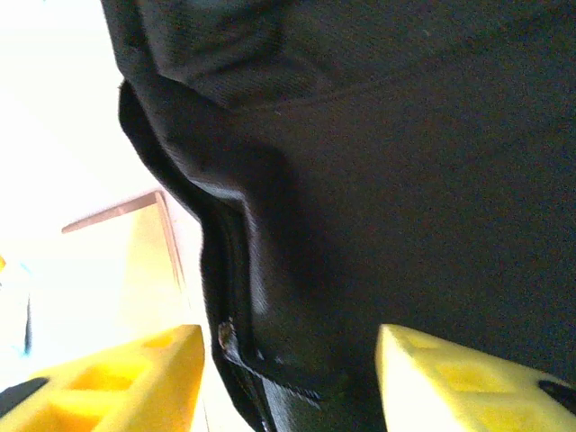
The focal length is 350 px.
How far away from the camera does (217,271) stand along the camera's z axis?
0.126 meters

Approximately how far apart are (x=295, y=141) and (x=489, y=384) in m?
0.097

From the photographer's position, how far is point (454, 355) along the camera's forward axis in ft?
0.240

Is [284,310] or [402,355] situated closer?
[402,355]

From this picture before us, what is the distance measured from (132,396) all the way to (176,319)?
0.861 feet

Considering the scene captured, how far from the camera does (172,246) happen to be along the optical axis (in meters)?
0.295

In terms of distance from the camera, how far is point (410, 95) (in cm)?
12.3

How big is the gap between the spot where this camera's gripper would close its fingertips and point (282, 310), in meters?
0.030

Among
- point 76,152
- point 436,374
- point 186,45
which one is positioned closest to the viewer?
point 436,374

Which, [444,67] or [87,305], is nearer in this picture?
[444,67]

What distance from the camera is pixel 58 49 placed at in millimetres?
359

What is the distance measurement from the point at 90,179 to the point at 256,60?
0.296m

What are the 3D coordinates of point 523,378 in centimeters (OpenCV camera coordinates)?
(4.4, 3.0, 6.4)

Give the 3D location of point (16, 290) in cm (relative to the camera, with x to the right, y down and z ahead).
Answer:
(-36.2, 10.2, 47.1)

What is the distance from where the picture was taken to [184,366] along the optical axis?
3.06 inches

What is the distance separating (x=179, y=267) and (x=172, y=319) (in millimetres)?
51

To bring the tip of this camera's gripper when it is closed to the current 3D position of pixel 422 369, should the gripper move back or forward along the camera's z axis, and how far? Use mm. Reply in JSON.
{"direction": "back", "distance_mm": 26}

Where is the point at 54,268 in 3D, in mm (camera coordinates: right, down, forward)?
(-277, 65, 420)

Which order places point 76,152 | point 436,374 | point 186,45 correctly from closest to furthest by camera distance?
point 436,374 → point 186,45 → point 76,152

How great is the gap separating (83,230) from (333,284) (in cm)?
33.0

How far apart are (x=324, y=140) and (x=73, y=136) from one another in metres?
0.331

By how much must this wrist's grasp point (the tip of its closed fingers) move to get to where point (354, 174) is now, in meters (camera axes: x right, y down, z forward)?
(0.025, -0.049, 0.040)

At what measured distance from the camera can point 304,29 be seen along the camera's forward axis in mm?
122

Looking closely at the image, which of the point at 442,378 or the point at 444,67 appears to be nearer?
the point at 442,378

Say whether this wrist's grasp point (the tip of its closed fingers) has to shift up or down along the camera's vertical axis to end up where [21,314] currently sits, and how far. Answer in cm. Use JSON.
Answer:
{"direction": "down", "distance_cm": 10.1}

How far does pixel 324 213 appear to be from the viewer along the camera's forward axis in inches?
5.43

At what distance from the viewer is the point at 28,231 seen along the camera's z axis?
0.446 metres
